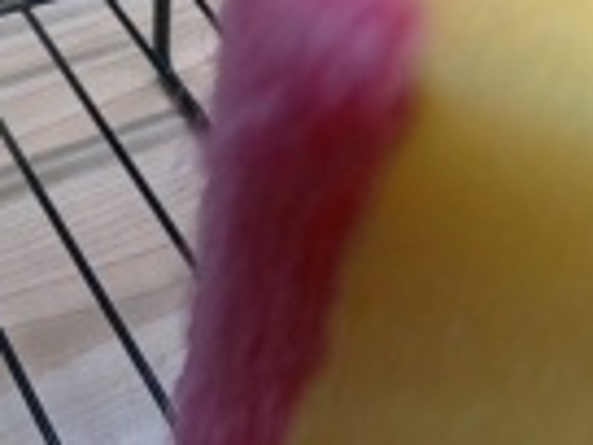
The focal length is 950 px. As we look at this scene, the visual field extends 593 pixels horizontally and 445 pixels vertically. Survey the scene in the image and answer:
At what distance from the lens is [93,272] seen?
0.626 ft

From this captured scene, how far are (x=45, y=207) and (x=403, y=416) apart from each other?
16.4 centimetres

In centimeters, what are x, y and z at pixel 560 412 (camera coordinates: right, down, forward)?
(1.2, 0.9, 4.5)

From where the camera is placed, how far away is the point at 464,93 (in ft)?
0.106

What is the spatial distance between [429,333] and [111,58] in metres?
0.214

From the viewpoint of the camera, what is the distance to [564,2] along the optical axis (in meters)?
0.035

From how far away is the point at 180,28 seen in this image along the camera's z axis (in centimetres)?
25.1

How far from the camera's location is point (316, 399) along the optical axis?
44 millimetres

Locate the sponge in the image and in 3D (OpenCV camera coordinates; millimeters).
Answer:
[590, 277], at (11, 2, 37)

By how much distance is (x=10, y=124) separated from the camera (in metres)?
0.224

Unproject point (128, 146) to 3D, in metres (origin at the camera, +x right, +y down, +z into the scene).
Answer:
(-0.040, -0.018, 0.225)

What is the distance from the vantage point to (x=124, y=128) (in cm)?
22.8

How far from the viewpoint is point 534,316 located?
0.039 m
